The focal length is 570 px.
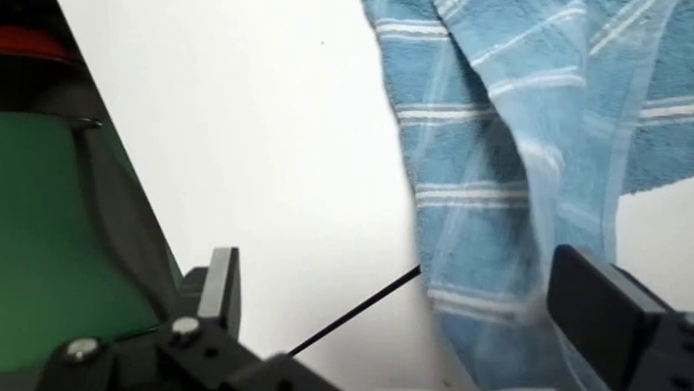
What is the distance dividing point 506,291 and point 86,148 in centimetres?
96.6

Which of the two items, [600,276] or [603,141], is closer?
[600,276]

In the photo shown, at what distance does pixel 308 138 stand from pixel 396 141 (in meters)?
0.077

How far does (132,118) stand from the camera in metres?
0.574

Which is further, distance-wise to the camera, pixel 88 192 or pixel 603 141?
pixel 88 192

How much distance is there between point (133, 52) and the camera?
567 mm

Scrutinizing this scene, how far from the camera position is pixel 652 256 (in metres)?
0.330

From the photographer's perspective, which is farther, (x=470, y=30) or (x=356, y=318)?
(x=356, y=318)

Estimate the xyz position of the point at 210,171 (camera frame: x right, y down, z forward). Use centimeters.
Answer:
(-12.6, -2.2, 51.2)

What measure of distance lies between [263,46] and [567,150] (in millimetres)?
262

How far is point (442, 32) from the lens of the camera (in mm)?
387

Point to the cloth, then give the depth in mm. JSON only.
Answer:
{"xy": [474, 263], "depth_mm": 379}

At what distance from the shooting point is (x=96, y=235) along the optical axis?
100.0 cm

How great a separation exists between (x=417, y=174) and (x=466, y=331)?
0.108m

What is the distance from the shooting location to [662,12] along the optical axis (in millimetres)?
319

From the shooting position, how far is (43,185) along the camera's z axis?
37.59 inches

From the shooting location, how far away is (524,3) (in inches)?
13.58

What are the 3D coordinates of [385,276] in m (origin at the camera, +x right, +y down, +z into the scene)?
(0.027, 0.059, 0.418)
